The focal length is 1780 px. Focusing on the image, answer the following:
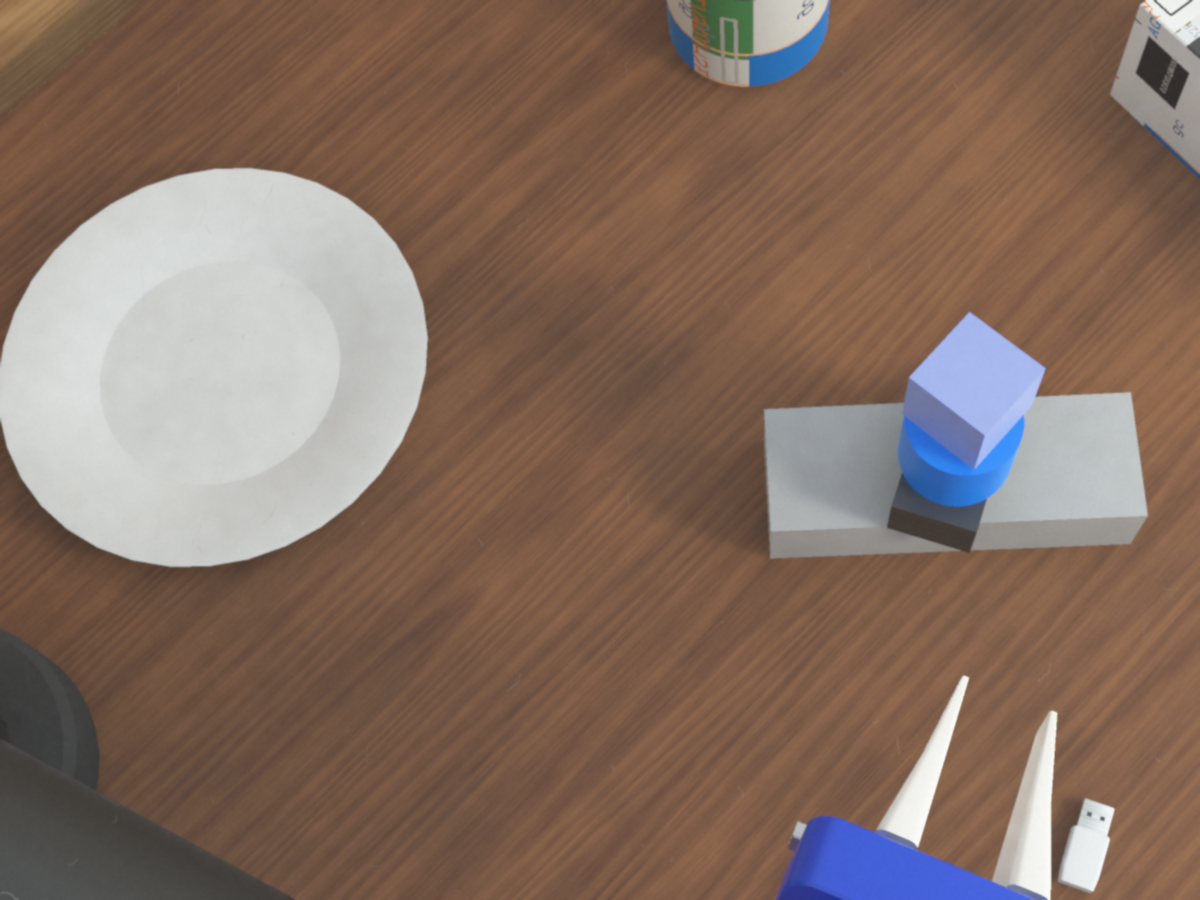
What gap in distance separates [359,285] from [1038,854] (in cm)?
41.2

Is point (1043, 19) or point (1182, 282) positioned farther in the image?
point (1043, 19)

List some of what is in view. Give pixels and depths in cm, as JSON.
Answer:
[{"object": "cube", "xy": [972, 390], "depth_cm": 64.4}, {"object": "plug", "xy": [1086, 847], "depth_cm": 70.2}]

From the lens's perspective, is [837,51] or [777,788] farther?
[837,51]

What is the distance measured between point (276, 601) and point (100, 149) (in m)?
0.25

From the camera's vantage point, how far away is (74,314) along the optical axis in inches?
32.39

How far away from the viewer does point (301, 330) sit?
81.8 cm

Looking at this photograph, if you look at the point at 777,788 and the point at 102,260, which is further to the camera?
the point at 102,260

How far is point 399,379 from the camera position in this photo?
793 millimetres

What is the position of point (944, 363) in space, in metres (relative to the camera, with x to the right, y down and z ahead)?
(0.125, -0.031, 0.648)

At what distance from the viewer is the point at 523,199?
83.8cm

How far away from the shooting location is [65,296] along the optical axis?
32.46 inches

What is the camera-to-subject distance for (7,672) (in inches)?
28.99

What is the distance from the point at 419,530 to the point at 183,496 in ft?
0.35

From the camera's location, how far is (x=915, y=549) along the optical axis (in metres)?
0.76

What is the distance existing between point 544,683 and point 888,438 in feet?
0.58

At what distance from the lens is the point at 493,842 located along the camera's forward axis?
28.72 inches

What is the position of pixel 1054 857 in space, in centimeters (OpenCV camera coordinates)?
(18.1, 16.2, 70.9)
